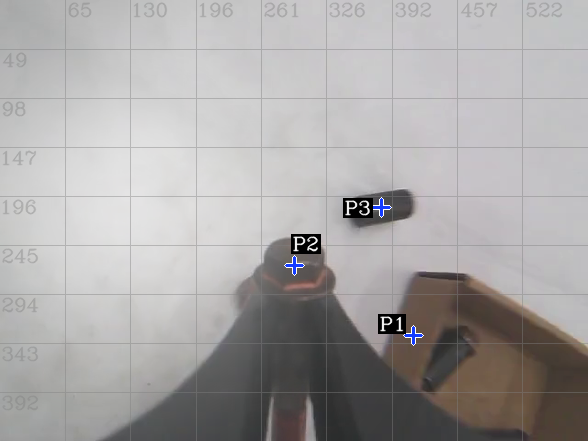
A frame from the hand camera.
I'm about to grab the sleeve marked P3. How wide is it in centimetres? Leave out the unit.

1.7

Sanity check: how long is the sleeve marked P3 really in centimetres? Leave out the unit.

3.7

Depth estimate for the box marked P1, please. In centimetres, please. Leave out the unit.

24.7

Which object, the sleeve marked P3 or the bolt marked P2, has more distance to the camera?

sleeve

